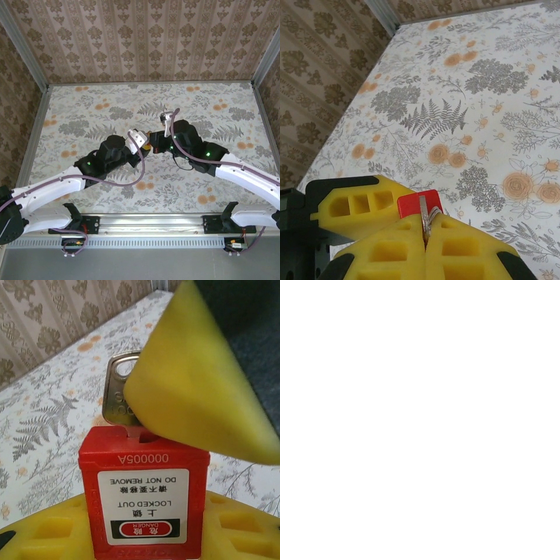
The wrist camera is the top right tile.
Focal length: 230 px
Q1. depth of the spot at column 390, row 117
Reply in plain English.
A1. The spot at column 390, row 117 lies at roughly 53.8 cm from the camera.

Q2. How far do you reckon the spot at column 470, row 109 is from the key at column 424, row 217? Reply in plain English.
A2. The spot at column 470, row 109 and the key at column 424, row 217 sit about 36.6 cm from each other.

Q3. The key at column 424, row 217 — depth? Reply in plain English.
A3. As far as I can tell, the key at column 424, row 217 is 8.5 cm from the camera.

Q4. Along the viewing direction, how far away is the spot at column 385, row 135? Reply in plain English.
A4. The z-distance from the camera to the spot at column 385, row 135 is 51.6 cm.

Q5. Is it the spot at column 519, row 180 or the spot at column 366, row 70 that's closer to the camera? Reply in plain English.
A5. The spot at column 519, row 180 and the spot at column 366, row 70 differ in depth, and the closer of them is the spot at column 519, row 180.

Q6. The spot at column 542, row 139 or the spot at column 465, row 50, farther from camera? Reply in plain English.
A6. Out of the spot at column 542, row 139 and the spot at column 465, row 50, the one further from the camera is the spot at column 465, row 50.

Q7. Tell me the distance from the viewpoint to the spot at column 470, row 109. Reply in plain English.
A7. From the lens, the spot at column 470, row 109 is about 42.8 cm away.

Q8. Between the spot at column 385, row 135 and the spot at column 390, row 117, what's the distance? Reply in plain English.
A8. The spot at column 385, row 135 and the spot at column 390, row 117 are 4.9 cm apart.

